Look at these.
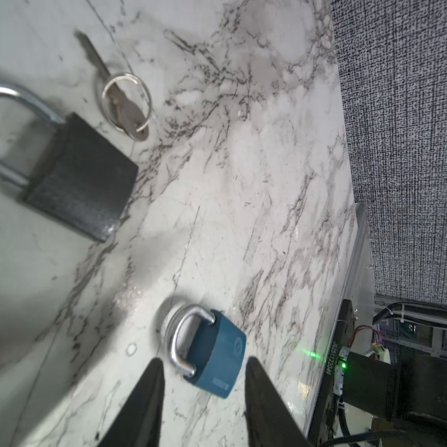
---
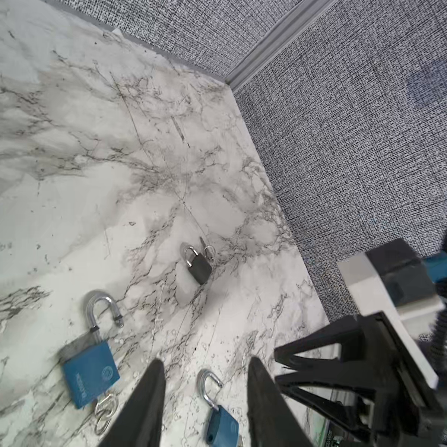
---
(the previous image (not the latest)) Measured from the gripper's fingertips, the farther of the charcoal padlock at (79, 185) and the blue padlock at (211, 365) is the charcoal padlock.
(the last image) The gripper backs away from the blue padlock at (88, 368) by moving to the right.
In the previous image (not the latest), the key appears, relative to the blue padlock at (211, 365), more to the left.
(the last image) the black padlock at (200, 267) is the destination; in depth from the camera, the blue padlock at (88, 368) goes farther
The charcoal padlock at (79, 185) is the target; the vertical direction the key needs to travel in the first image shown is down.
